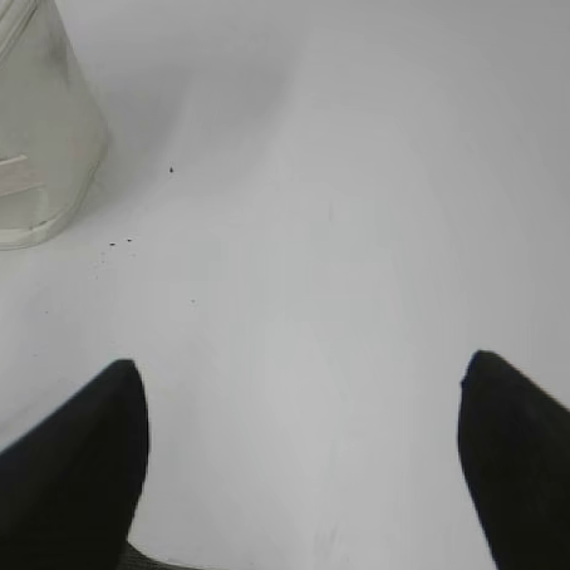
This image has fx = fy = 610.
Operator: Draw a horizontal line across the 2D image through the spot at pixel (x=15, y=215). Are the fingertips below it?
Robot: yes
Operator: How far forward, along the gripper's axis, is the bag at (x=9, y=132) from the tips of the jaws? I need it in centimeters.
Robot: 24.5
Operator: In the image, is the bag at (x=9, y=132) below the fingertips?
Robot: no
